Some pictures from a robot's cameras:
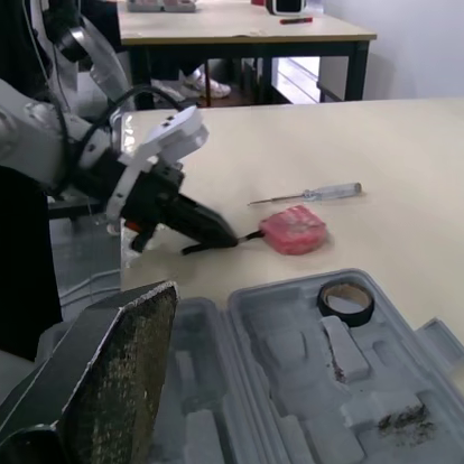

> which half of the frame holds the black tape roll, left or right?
Right
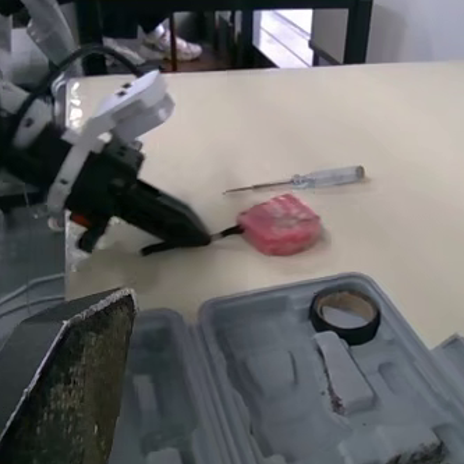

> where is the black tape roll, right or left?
Right
